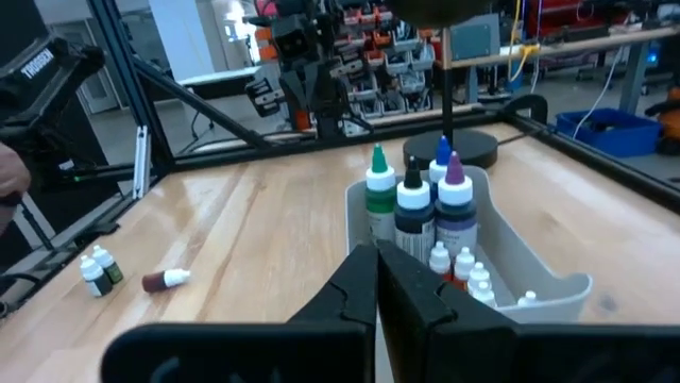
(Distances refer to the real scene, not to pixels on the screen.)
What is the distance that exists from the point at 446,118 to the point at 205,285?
42.1 cm

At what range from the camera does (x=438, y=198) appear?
0.294m

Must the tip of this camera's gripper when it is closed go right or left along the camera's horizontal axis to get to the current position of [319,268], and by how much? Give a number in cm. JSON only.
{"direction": "left", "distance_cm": 3.4}

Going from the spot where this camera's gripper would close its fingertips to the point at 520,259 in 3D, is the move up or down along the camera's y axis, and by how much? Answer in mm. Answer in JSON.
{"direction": "down", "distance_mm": 34}

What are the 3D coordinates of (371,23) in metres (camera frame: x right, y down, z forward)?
(0.172, -0.967, 1.965)

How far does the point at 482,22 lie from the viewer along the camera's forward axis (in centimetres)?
192.1

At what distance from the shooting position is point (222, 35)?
4390mm

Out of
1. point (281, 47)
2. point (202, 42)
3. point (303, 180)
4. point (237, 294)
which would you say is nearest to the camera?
point (237, 294)

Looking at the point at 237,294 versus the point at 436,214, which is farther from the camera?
the point at 237,294

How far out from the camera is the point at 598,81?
11.589 ft

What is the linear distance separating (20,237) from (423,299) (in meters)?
2.749

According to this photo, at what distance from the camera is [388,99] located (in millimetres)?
2140

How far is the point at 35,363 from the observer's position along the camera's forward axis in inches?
12.00

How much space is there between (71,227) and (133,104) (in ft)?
7.394

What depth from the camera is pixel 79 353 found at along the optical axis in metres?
0.306

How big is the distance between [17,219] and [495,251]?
266.9 centimetres

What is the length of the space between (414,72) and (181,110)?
10.477ft

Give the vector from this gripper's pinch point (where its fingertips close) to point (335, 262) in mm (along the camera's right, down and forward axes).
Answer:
(-17, 57, 264)

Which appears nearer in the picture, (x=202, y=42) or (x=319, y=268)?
(x=319, y=268)

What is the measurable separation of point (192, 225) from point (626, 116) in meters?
2.711

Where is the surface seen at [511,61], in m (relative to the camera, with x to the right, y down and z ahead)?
(0.991, -0.763, 1.985)

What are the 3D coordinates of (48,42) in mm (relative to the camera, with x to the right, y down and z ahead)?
(-620, -318, 720)

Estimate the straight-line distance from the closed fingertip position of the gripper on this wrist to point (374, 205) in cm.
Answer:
21.7

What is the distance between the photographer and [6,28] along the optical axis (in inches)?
80.50

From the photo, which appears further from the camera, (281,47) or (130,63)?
(130,63)

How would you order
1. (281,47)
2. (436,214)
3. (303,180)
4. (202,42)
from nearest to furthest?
(436,214)
(281,47)
(303,180)
(202,42)

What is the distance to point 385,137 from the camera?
70.1 cm
